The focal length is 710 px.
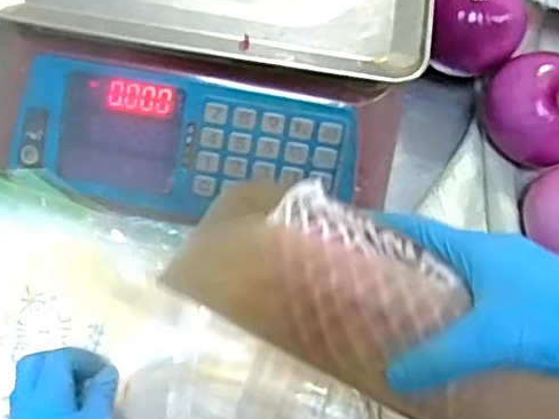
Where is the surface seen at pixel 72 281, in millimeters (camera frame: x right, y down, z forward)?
(-164, 56, 556)

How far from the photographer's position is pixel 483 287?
1.289 ft

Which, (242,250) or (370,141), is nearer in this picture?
(242,250)

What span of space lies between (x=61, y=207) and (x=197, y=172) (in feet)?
0.383

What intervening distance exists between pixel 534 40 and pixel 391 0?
0.181 meters

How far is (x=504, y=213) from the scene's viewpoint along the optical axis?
1.935 feet

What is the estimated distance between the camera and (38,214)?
560 millimetres

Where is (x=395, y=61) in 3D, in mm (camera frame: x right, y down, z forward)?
(83, -108, 516)

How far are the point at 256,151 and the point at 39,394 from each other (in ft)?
0.757

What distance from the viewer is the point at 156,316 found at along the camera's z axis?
555 millimetres

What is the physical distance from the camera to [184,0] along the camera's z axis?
53.0 centimetres

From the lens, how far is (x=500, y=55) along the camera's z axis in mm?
593

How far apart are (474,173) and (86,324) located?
1.102 ft

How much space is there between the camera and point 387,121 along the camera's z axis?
0.551 metres

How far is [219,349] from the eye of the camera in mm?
548

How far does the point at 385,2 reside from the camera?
0.534 metres

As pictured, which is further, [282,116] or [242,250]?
[282,116]

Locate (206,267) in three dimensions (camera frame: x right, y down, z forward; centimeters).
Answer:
(-4.3, 3.3, 41.8)

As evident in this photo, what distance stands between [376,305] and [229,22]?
9.88 inches

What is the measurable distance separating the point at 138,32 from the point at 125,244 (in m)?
0.170
